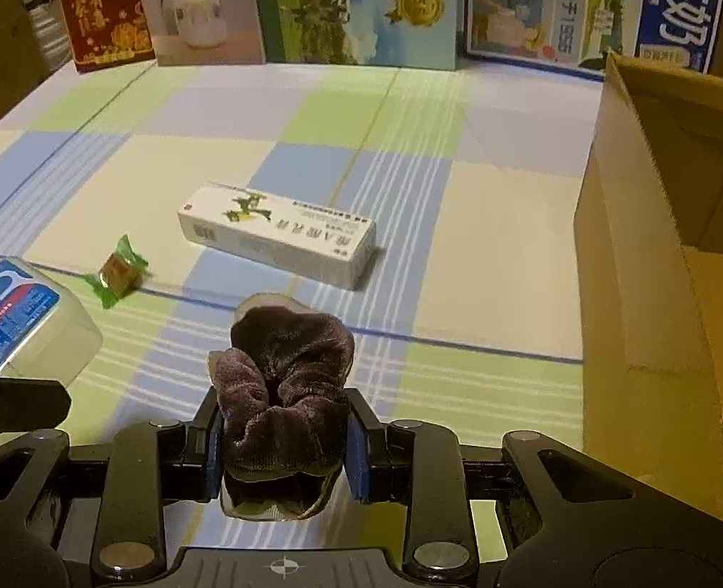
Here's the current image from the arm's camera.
(1) dist pixel [615, 138] to pixel [576, 179]?
a: 28.7 centimetres
b: 15.1 centimetres
Solution: b
(2) Guess how far pixel [683, 369] is from the lens.
a: 26.0 centimetres
b: 14.2 centimetres
Solution: b
(3) Depth to pixel [185, 387], please.
a: 58.1 centimetres
b: 13.6 centimetres
c: 6.6 centimetres
d: 28.1 centimetres
Solution: d
(4) What depth does the camera see pixel [462, 36] at?
a: 51.5 centimetres
b: 30.6 centimetres
c: 18.2 centimetres
Solution: a
(5) camera to pixel [584, 286] distance pls
a: 15.1 centimetres
b: 7.4 centimetres
c: 30.7 centimetres
d: 62.3 centimetres
Solution: c
(6) Now determine: pixel [615, 138] or pixel [174, 229], which is farther from the camera?
a: pixel [615, 138]
b: pixel [174, 229]
Solution: b
(7) How far from the camera would you say pixel [576, 179] is?
a: 39.5 centimetres
b: 69.4 centimetres
Solution: a
